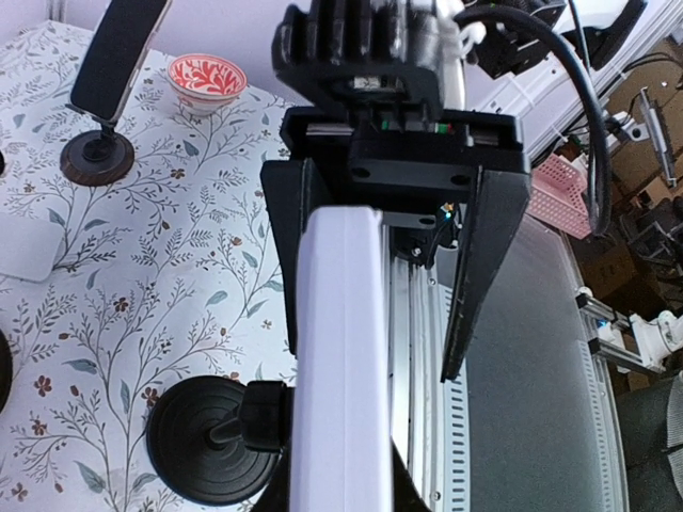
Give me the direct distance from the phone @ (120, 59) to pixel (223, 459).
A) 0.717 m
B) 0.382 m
B
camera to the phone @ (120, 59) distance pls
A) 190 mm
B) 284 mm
B
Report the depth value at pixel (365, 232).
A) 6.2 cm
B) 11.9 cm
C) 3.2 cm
A
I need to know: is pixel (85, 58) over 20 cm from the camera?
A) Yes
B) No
A
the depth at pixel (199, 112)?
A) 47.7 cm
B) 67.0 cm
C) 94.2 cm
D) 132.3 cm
A
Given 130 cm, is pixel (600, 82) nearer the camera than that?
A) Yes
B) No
A
